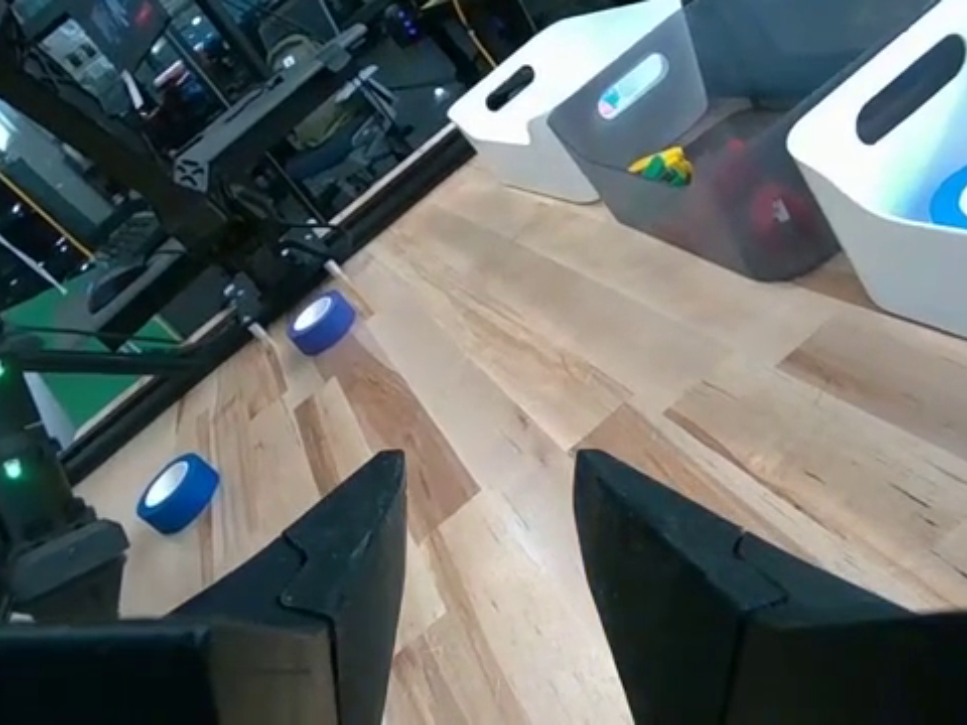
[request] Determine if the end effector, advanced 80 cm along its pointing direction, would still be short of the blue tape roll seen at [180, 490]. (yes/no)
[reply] no
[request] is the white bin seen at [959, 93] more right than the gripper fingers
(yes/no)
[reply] yes
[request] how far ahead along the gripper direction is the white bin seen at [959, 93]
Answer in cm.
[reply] 18.8
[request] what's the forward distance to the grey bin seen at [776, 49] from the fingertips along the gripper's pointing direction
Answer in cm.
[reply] 34.0
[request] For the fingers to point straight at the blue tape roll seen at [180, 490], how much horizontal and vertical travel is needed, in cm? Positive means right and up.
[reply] (-20.6, -20.8)
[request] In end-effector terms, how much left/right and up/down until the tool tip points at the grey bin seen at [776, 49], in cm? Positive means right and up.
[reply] (19.7, 9.7)
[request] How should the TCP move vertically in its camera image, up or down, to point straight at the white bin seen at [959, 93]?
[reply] up
